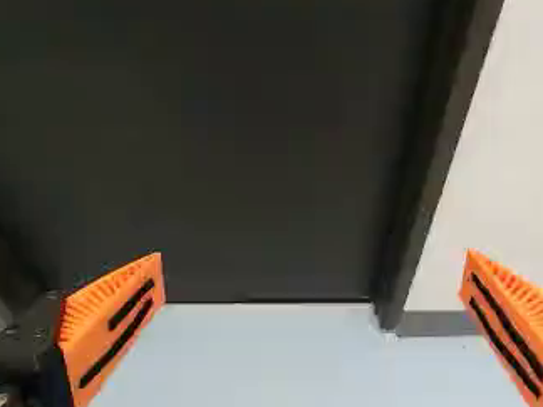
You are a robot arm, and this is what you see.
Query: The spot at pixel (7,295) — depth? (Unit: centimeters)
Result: 104.9 cm
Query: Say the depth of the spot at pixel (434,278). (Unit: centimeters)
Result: 92.4 cm
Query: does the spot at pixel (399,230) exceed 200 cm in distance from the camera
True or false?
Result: false
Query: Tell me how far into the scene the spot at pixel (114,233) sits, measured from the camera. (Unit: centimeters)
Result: 98.4 cm
